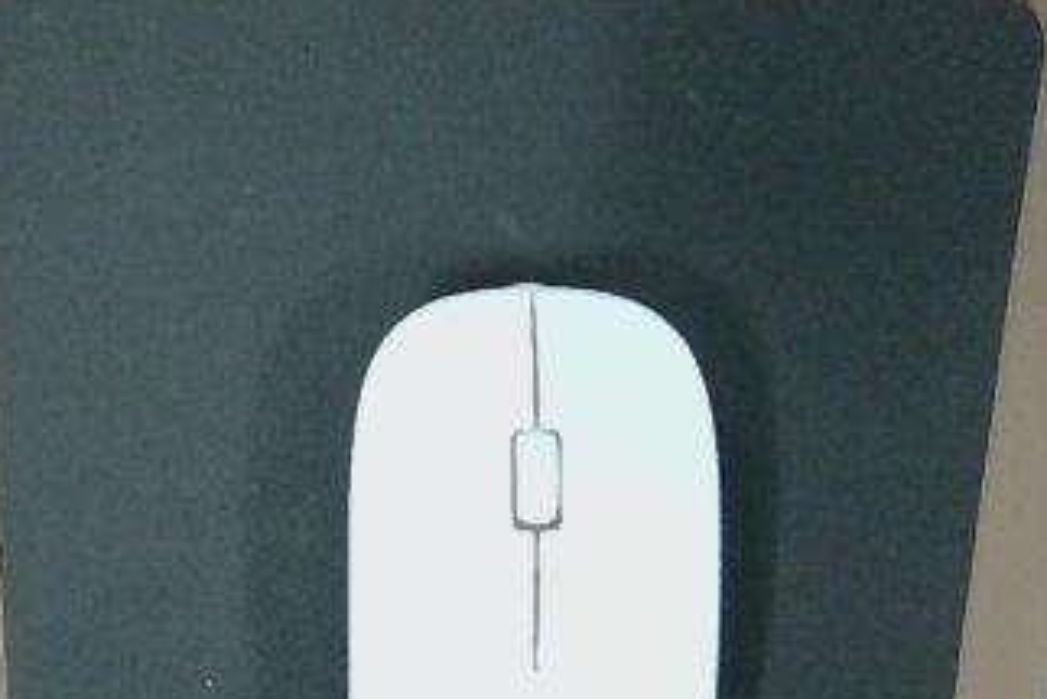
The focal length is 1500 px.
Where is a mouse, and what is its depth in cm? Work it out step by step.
Pixel: (534, 443)
Opposite edges: (349, 604), (720, 604)
Size in pixels = 720 - 349 = 371 px
Actual size ≈ 5.7 cm
Depth = focal length · actual size / size in pixels = 1500 · 5.7 / 371 = 23.0 cm
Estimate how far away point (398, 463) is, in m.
0.229
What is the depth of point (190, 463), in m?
0.251
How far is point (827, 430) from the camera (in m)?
0.247
